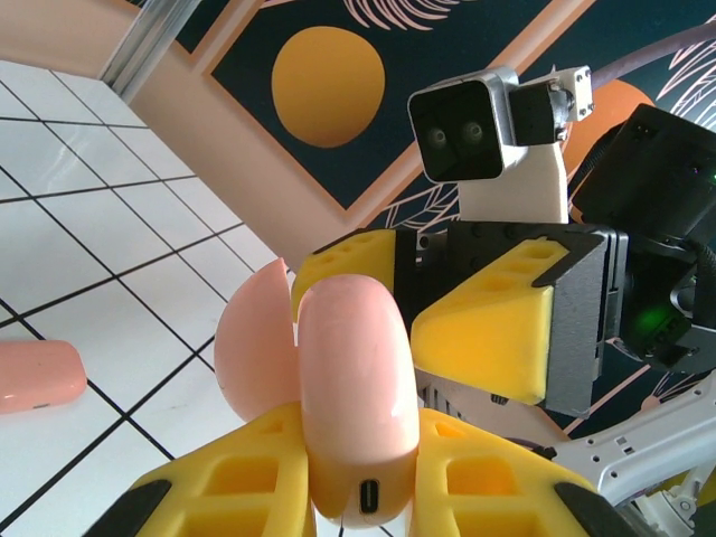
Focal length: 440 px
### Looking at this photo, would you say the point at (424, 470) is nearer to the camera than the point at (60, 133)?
Yes

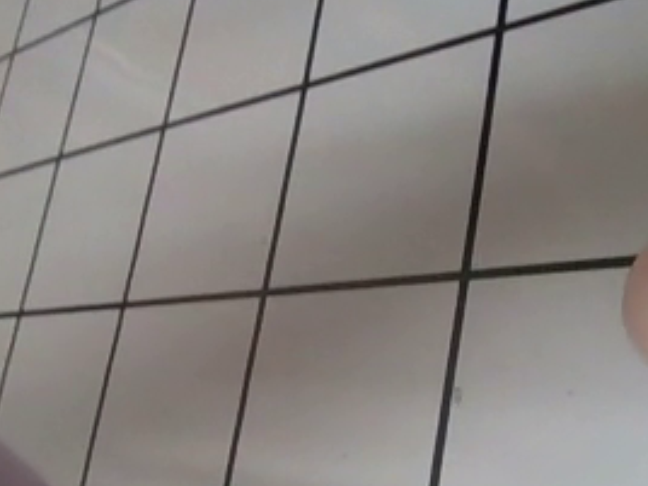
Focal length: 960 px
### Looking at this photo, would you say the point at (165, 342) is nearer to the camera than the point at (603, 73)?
No

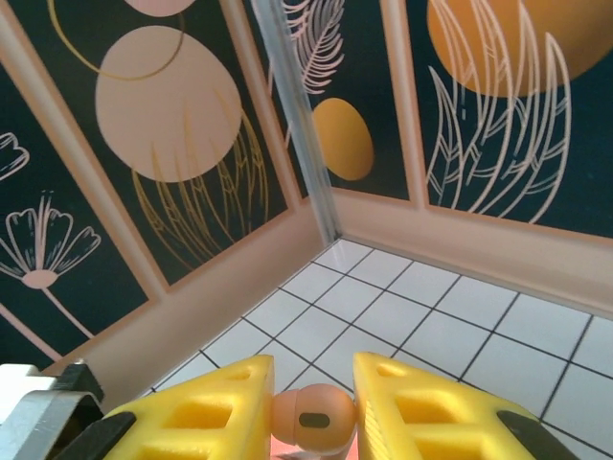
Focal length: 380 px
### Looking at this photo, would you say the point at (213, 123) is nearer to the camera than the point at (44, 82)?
No

